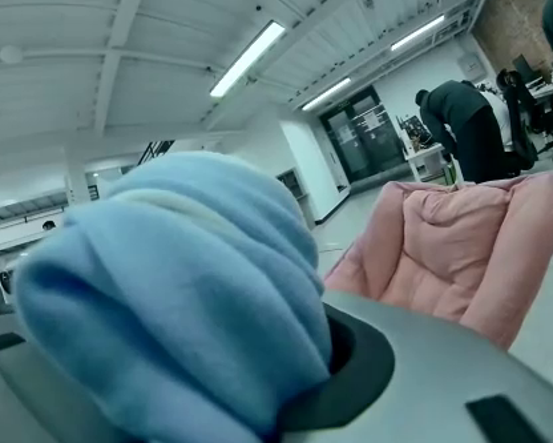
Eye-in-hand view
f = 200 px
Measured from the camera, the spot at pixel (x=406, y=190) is 66.9 centimeters away.
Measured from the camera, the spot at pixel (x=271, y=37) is 155.3 centimeters away.
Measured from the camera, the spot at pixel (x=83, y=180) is 188.6 centimeters away.
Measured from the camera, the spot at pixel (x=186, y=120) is 319.5 centimeters away.
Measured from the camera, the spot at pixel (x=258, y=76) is 241.0 centimeters away.
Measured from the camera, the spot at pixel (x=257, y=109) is 409.9 centimeters away.
